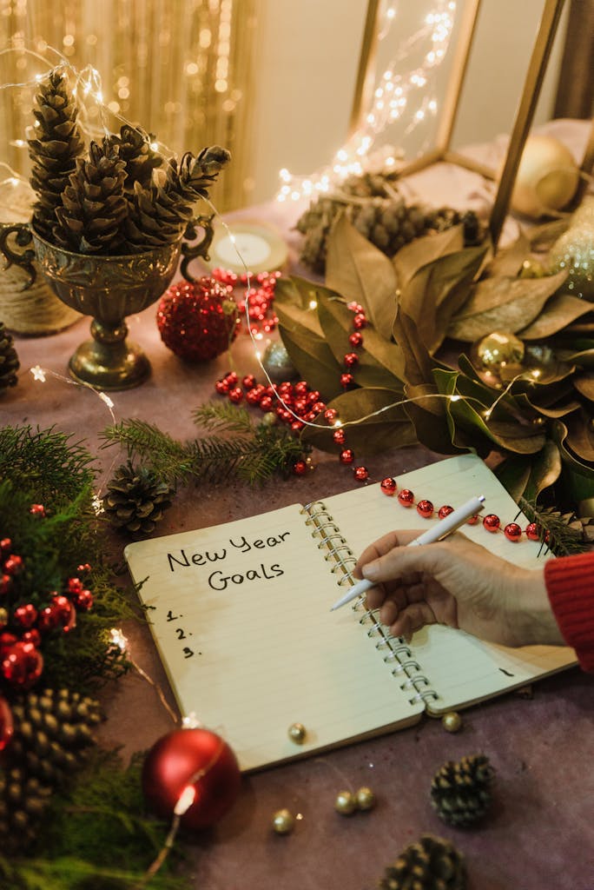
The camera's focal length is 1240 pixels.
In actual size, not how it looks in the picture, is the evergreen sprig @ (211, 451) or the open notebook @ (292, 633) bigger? The open notebook.
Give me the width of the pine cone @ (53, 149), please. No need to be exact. Roughly 4 centimetres.
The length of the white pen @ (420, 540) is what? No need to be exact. Roughly 13 centimetres.
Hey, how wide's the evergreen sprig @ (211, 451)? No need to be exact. Roughly 6 centimetres.
